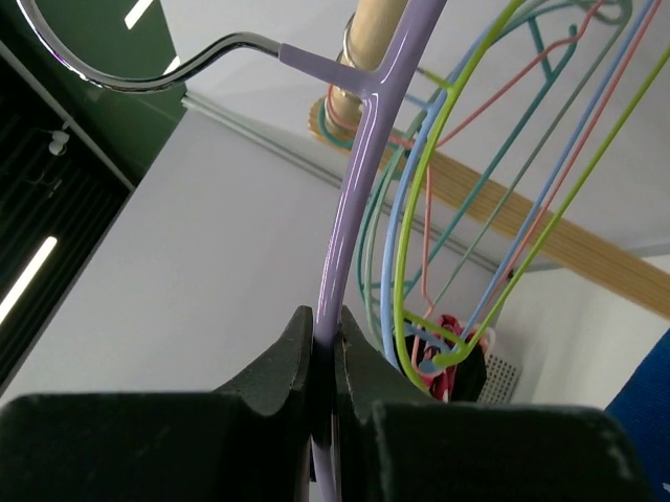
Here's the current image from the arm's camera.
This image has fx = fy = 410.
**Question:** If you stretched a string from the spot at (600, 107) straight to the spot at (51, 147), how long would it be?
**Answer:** Around 2.547 metres, point to point.

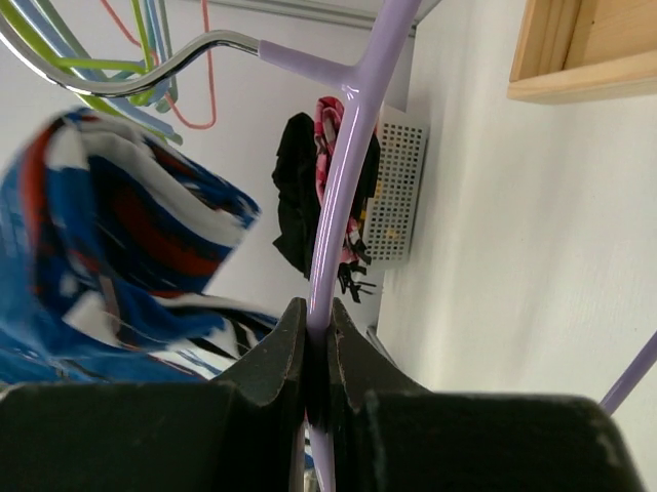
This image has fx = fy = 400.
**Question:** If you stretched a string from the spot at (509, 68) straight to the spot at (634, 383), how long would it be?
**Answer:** Around 0.384 metres, point to point.

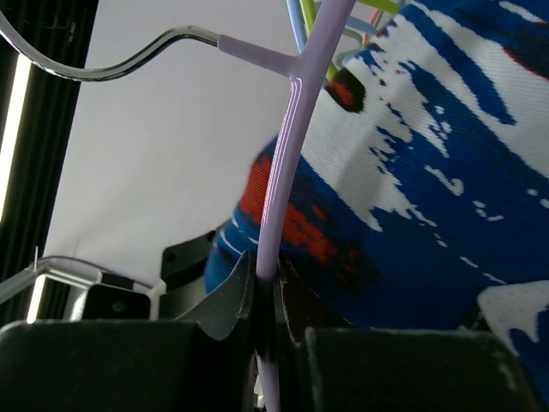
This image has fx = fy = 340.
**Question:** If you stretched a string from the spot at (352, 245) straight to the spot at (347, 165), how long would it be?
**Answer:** Around 0.031 metres, point to point.

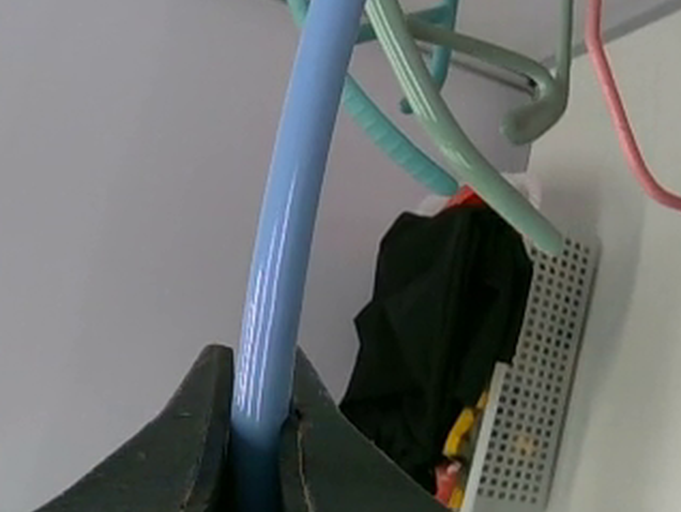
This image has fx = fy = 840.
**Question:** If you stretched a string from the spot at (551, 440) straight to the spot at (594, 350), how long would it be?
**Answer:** Around 0.093 metres, point to point.

